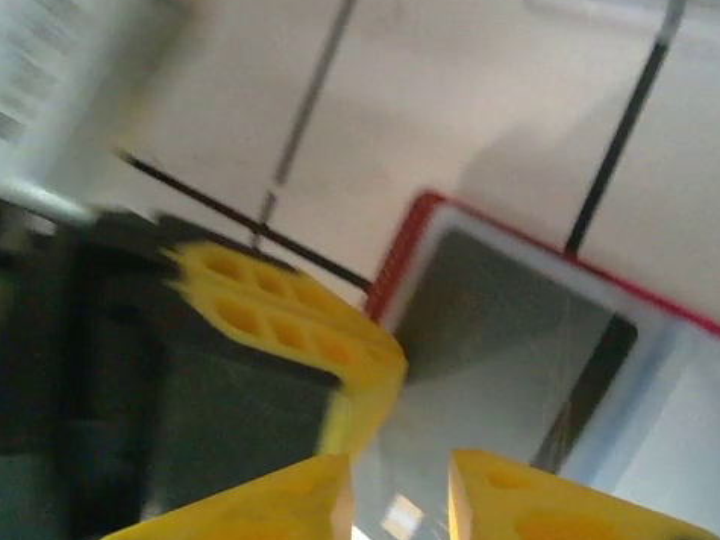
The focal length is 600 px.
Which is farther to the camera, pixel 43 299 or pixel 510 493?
pixel 43 299

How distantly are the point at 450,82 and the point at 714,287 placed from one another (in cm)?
9.0

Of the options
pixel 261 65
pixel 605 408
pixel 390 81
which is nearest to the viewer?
pixel 605 408

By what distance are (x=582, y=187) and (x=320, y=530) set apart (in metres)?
0.116

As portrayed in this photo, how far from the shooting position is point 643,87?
14.6 cm

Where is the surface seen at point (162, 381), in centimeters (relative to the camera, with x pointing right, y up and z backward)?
(-3.5, -2.0, -10.9)

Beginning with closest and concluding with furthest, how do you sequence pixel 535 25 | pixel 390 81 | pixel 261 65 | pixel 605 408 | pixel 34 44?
pixel 34 44 < pixel 605 408 < pixel 535 25 < pixel 390 81 < pixel 261 65

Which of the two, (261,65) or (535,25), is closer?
(535,25)

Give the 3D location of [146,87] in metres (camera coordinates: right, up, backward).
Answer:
(-0.027, 0.024, -0.078)

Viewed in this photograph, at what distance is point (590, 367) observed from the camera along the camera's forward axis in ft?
0.465

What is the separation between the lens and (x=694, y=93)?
0.139 meters

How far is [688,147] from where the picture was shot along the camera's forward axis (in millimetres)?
139

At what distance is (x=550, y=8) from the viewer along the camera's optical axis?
160mm

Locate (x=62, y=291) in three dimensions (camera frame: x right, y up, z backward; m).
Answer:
(-0.052, -0.004, -0.107)

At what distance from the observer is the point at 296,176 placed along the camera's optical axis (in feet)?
0.660

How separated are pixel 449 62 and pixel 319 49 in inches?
1.96

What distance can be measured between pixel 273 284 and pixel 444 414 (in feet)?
0.187

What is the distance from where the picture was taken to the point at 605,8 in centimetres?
15.2

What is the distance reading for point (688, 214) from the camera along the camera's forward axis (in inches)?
5.43

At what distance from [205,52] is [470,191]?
0.126 meters

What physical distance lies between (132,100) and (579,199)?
113 millimetres

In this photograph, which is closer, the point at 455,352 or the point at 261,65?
the point at 455,352

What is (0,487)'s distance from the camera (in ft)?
0.269
